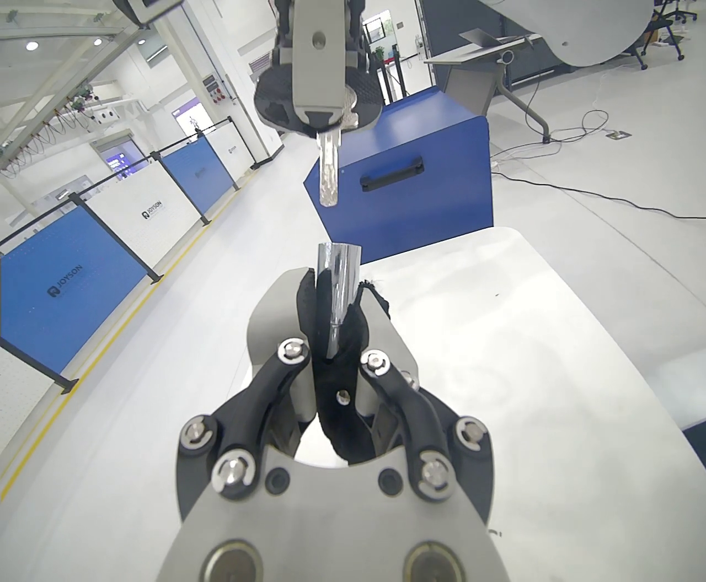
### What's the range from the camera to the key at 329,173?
4.7in

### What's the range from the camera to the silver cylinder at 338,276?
4.5in

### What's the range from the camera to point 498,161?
80.5in

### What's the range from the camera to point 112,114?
177.3in

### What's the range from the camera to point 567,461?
10.1in

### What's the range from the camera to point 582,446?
10.2in

